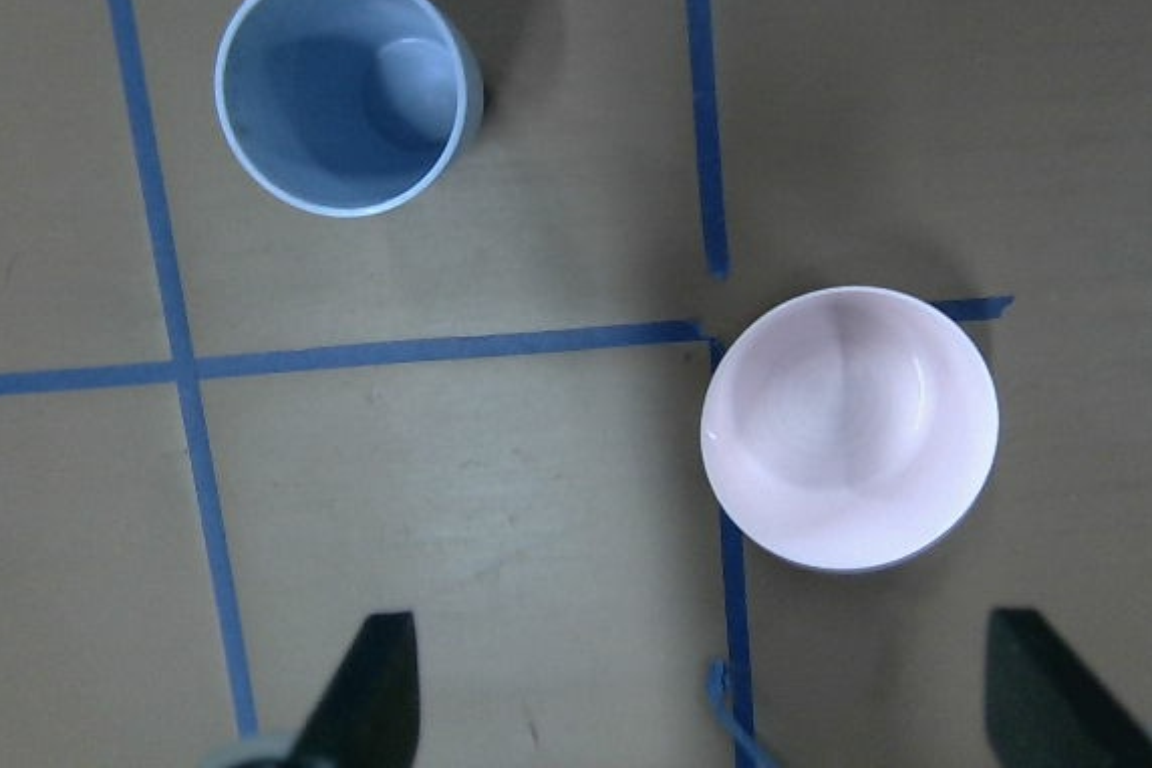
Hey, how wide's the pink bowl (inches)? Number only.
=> 4.7
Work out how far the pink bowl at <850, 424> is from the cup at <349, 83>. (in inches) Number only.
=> 10.3
